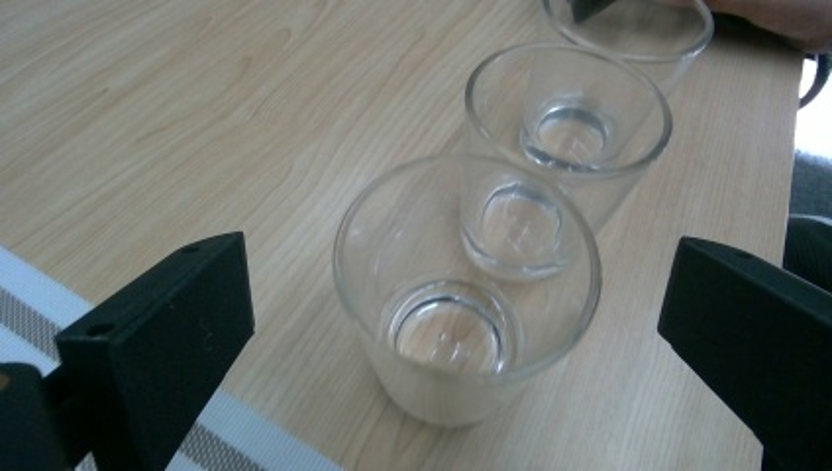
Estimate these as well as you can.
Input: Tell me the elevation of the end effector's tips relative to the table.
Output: 3.4 inches
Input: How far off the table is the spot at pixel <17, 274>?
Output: 0.0 inches
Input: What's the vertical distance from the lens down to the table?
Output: 7.4 inches
